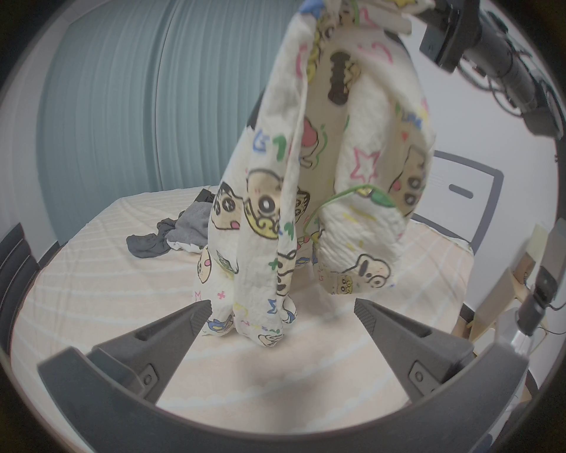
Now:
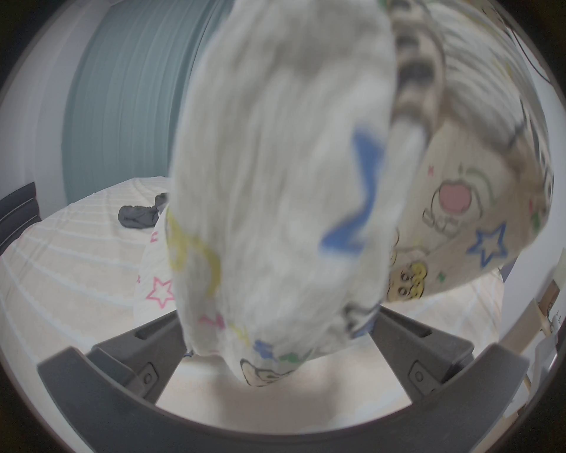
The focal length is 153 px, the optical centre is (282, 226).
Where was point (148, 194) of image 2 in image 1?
[143, 217]
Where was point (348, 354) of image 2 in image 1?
[328, 321]
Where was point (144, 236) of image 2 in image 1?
[163, 263]
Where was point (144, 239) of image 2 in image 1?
[165, 265]
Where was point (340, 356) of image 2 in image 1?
[323, 322]
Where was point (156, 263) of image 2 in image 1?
[185, 285]
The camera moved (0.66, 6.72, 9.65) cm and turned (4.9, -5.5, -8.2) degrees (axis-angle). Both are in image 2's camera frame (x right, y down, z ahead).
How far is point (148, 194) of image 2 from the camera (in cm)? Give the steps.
In image 1: (143, 217)
Lens distortion: too large to triangulate
Depth ≈ 55.1 cm
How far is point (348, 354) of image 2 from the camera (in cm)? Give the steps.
In image 1: (328, 321)
Lens distortion: too large to triangulate
Depth ≈ 13.2 cm
